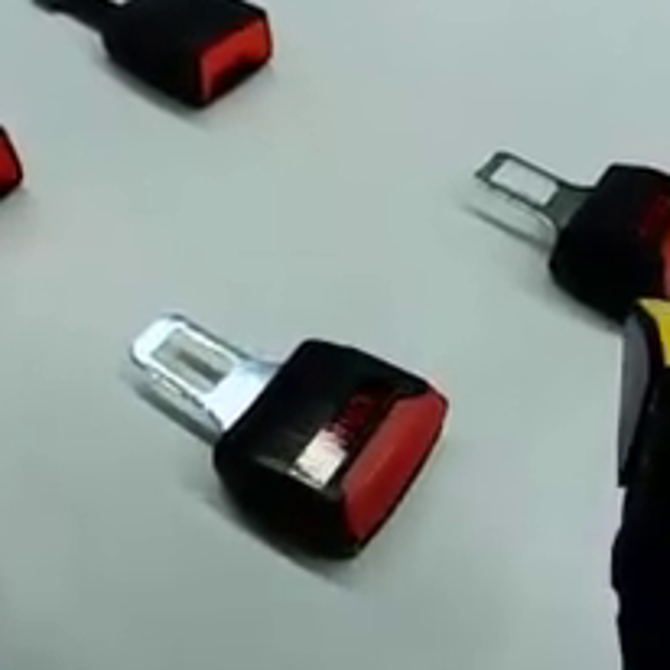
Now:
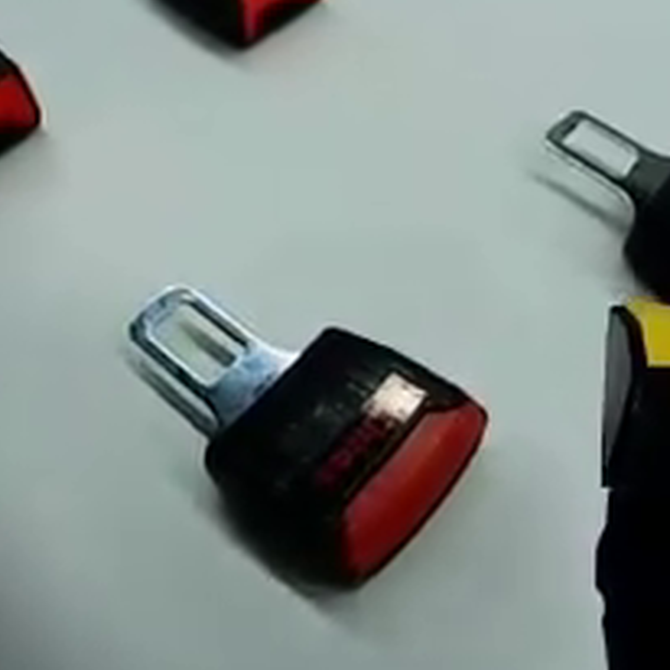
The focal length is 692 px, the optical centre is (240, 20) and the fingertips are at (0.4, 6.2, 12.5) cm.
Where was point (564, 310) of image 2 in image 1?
[498, 320]
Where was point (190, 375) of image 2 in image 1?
[188, 391]
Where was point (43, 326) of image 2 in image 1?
[47, 359]
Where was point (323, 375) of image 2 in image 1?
[306, 380]
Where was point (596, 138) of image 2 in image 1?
[519, 173]
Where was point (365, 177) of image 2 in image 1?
[319, 216]
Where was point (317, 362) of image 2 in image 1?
[299, 370]
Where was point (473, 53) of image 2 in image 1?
[405, 106]
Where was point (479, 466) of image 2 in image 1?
[444, 444]
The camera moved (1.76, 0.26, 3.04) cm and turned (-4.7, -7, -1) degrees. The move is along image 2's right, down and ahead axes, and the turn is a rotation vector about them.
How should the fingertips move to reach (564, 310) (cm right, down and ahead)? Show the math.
Match in image 1: (498, 320)
Lens distortion: significant, but it mostly cancels in the depth
With the camera's turn undone = (498, 320) rotated by (4.7, 7, 1) degrees = (584, 274)
Disparity in y = 274 - 310 = -36 px
Pixels from centre = 274 - 20 = 254 px
Depth = (focal length · move down - pixels from centre · move ahead) / disparity = (692 · 0.26 - 254 · 3.04) / (-36) = (179.92 - 772.16) / (-36) = -592.24 / (-36) = 16.5 cm
Right of the camera ≈ 9.0 cm
Down from the camera ≈ 8.0 cm
From the fingertips = (right, down, depth) - fingertips = (9.0, 8.0, 16.5) - (0.4, 6.2, 12.5) = (8.6, 1.8, 4.0) cm
Between the fingers? no
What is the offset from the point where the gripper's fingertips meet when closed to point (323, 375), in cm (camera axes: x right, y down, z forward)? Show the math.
Match in image 1: (306, 380)
Lens distortion: significant, but it mostly cancels in the depth
With the camera's turn undone = (306, 380) rotated by (4.7, 7, 1) degrees = (383, 318)
Disparity in x = 383 - 323 = 60 px
Pixels from centre = 383 - 240 = 143 px
Depth = (focal length · move right - pixels from centre · move ahead) / disparity = (692 · 1.76 - 143 · 3.04) / 60 = (1217.92 - 434.72) / 60 = 783.2 / 60 = 13.1 cm
Right of the camera ≈ 1.7 cm
Down from the camera ≈ 7.5 cm
From the fingertips = (right, down, depth) - fingertips = (1.7, 7.5, 13.1) - (0.4, 6.2, 12.5) = (1.3, 1.3, 0.6) cm
Between the fingers? maybe
